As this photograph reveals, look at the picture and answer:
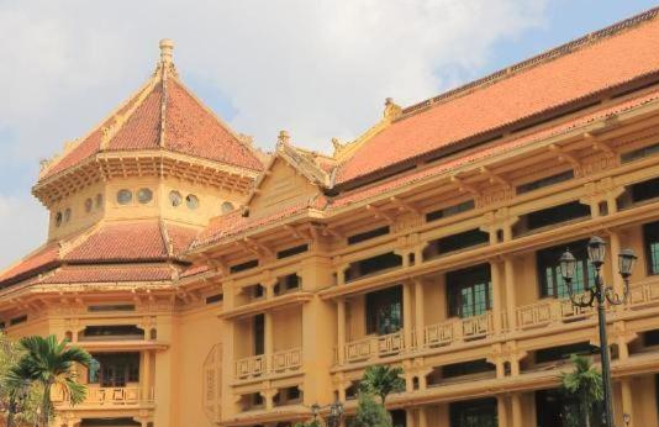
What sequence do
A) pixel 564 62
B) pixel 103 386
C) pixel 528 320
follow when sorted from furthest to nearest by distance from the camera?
pixel 103 386 > pixel 564 62 > pixel 528 320

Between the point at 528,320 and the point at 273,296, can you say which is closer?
the point at 528,320

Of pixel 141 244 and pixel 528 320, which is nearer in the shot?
pixel 528 320

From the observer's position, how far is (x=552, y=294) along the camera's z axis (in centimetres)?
3020

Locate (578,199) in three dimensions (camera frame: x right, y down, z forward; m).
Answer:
(6.51, -0.37, 28.79)

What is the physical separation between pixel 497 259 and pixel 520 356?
284 centimetres

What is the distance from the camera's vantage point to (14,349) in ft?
131

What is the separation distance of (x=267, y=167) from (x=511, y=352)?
40.7ft

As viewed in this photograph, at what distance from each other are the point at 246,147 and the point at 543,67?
18841mm

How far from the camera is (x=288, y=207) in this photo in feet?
123

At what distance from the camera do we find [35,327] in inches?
1752

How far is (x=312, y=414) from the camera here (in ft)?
112

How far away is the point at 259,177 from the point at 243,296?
441 cm

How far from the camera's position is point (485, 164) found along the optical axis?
30204 millimetres

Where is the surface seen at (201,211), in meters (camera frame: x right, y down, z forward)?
(-5.47, -0.08, 47.87)

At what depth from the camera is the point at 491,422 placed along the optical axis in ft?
104

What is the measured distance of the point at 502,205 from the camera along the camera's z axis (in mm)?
30828

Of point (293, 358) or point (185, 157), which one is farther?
point (185, 157)

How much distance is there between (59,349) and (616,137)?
16633 millimetres

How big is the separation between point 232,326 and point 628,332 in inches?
647

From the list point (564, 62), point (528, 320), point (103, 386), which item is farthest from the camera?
point (103, 386)

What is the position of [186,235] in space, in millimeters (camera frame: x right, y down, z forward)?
(-5935, 896, 46562)

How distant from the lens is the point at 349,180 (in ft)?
120
